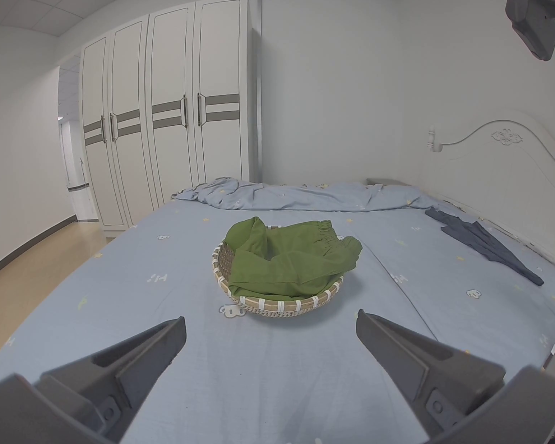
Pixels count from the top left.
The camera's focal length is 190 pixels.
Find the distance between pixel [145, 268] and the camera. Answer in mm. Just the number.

430

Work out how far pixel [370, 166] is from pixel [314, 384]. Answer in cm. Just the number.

213.5

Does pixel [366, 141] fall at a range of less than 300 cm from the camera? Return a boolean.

True

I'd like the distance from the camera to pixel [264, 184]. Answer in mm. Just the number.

1179

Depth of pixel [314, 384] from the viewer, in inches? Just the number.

8.0

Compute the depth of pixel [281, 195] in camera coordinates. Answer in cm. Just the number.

95.4

